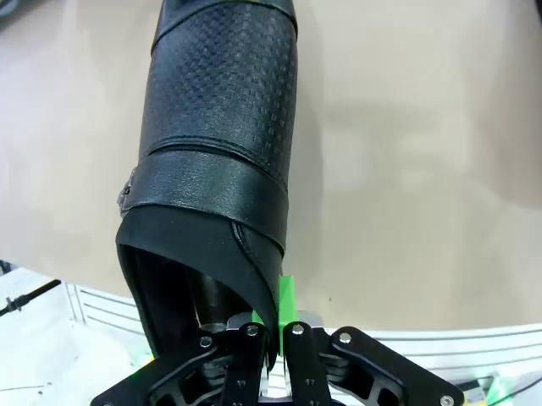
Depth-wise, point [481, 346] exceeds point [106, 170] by 86 mm.
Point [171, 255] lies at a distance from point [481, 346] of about 478 mm.
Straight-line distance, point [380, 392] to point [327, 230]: 157 mm.
